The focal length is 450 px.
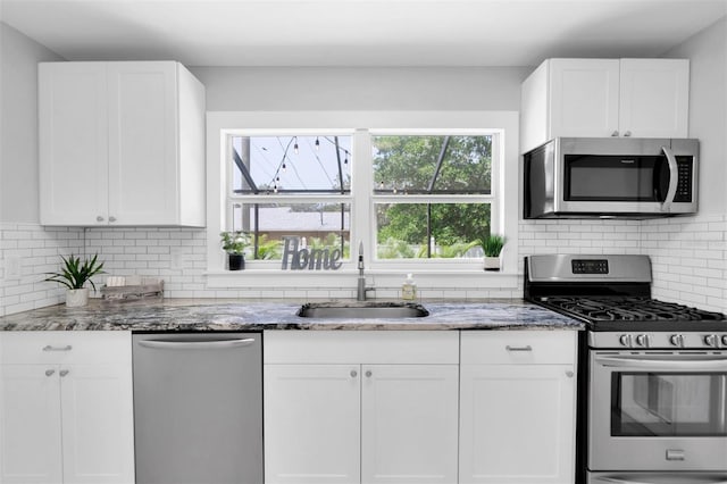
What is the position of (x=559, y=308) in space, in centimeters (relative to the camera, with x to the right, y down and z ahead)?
(109, 37, 250)

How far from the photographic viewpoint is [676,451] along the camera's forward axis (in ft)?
6.98

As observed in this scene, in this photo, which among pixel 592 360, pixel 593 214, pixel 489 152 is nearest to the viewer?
pixel 592 360

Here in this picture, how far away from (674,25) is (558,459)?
2.31 m

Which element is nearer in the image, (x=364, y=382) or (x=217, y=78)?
(x=364, y=382)

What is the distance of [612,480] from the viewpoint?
7.01 feet

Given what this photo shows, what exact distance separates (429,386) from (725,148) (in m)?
1.90

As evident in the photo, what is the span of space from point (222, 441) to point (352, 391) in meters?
0.67

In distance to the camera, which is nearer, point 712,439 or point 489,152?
point 712,439

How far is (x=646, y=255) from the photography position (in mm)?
2885

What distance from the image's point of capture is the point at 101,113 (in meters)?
2.53

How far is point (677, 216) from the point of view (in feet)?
8.44

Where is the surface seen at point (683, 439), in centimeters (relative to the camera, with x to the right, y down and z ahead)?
(151, 93, 213)

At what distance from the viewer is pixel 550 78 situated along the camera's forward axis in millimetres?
2500

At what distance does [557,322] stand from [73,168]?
8.93 feet

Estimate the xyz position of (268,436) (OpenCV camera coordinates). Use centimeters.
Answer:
(-46, 94, 218)

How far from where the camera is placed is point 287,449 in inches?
86.1

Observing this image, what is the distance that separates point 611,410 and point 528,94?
5.99 ft

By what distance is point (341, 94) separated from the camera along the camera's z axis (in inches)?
115

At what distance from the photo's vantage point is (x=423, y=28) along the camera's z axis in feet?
7.87

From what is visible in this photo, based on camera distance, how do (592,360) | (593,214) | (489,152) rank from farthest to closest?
(489,152)
(593,214)
(592,360)

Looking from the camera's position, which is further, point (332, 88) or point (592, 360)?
point (332, 88)

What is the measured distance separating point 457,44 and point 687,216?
63.4 inches
